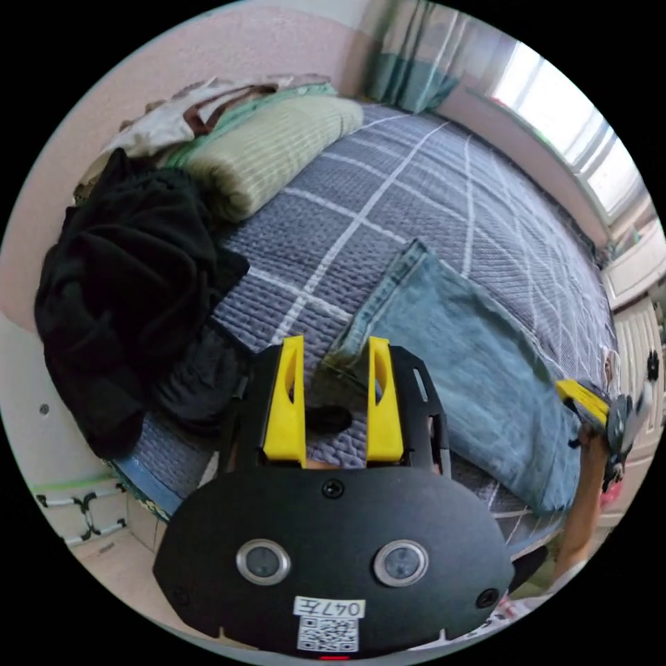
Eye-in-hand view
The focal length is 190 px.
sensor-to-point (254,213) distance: 20.8 centimetres
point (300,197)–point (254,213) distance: 7.9 centimetres
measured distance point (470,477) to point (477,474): 1.2 centimetres
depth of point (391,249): 23.2 centimetres
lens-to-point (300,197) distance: 24.2 centimetres
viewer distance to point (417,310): 20.0 centimetres
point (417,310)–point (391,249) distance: 9.2 centimetres
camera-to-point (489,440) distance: 16.5 centimetres
